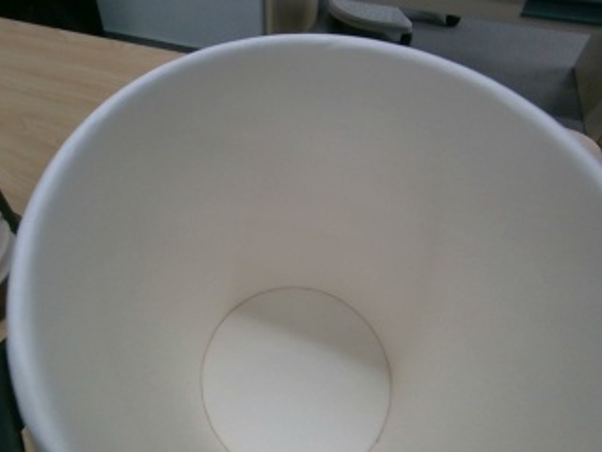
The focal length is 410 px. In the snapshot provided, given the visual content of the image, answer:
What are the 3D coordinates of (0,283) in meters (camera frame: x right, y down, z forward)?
(-0.178, 0.034, 0.227)

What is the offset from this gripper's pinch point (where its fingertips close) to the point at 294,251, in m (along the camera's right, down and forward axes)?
(-0.002, 0.003, 0.042)

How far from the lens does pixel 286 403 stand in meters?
0.13

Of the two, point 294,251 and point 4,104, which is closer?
point 294,251

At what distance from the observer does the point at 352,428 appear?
0.13 meters

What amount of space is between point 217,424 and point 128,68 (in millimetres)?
419

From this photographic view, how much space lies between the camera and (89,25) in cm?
137.8

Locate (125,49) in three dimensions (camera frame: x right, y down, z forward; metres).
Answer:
(-0.207, -0.207, 0.464)

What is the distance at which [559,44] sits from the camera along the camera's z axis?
1.85m

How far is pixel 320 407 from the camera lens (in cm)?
13.2

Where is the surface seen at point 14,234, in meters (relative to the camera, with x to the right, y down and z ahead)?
(-0.184, 0.005, 0.248)

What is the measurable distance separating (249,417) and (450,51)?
192.7 cm

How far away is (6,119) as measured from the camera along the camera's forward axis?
0.36 meters

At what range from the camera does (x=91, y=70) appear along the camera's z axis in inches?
16.81

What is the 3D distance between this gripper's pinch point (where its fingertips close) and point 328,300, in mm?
58

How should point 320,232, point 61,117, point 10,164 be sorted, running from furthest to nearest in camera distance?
point 61,117 → point 10,164 → point 320,232

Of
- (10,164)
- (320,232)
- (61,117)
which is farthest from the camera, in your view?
(61,117)

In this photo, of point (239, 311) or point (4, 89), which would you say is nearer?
point (239, 311)

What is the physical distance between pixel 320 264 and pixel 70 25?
1596 mm

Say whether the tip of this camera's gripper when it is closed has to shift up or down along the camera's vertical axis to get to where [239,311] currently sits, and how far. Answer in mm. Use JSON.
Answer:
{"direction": "down", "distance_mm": 27}

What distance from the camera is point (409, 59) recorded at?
0.09 metres

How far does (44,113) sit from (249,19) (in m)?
1.24

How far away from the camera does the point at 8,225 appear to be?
9.51 inches

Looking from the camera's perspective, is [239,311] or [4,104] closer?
[239,311]

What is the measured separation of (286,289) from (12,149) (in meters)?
0.31

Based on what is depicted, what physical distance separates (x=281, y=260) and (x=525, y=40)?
2.15 metres
